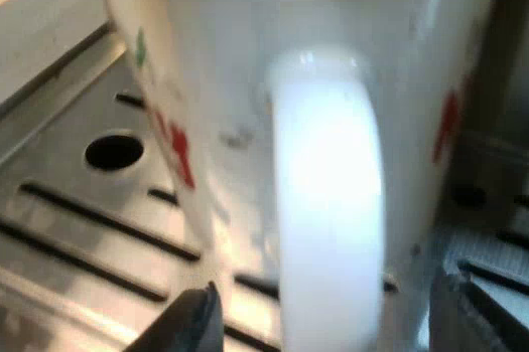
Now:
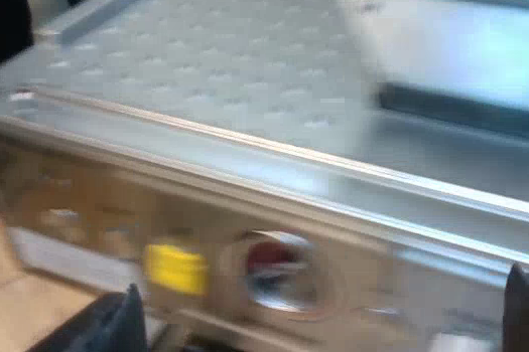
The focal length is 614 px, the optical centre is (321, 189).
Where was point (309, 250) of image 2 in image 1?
out of view
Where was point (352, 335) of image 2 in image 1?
out of view
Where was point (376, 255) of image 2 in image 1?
out of view
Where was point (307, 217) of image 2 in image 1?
out of view
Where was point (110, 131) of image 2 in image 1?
out of view
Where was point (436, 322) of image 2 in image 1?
out of view
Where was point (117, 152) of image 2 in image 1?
out of view
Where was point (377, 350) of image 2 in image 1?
out of view
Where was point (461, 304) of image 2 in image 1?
out of view
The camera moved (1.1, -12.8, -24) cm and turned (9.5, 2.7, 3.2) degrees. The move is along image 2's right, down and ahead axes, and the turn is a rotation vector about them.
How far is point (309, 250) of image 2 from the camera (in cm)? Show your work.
Match in image 1: out of view, so can't triangulate
Estimated depth ≈ 21.1 cm
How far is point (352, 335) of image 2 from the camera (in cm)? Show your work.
Match in image 1: out of view, so can't triangulate
Estimated depth ≈ 22.9 cm
